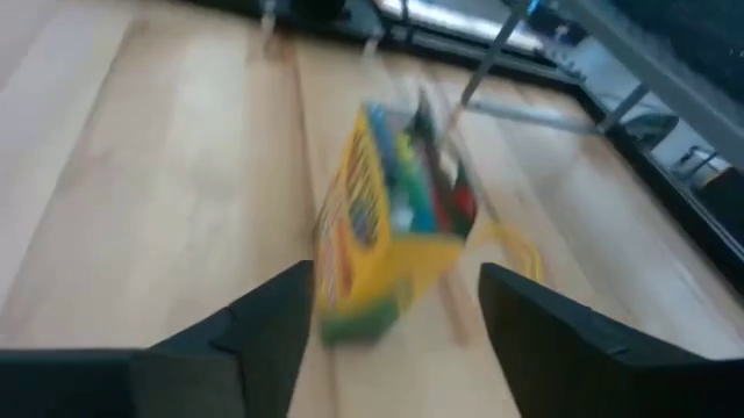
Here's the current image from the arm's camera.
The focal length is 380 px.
From the end effector's own viewpoint, up or down to point at the yellow-and-green crayon box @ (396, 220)? -> Up.
Distance the end effector must still advance to draw even with the yellow-and-green crayon box? Say it as you would aloud. -> Two centimetres.
